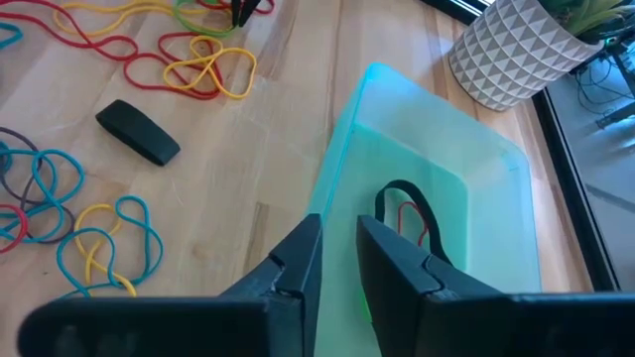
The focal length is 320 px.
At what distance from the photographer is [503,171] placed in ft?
1.08

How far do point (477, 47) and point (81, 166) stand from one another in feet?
1.46

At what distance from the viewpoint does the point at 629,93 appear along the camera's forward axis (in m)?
2.83

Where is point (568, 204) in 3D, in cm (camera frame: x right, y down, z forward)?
(33.3, 3.7, 42.2)

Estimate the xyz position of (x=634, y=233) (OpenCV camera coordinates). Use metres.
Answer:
(2.062, 0.370, 2.071)

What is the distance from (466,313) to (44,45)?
316mm

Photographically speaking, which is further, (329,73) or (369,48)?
(369,48)

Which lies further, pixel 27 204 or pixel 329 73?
pixel 329 73

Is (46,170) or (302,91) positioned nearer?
(46,170)

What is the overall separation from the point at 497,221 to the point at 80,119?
363 millimetres

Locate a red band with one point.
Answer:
(400, 212)

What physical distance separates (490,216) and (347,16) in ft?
0.96

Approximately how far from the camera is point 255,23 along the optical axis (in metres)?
0.34

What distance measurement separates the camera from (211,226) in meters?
0.23

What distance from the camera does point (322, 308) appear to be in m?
0.24

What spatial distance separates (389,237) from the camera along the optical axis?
0.284 feet

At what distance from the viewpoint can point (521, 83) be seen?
0.40 meters

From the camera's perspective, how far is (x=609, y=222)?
79.99 inches
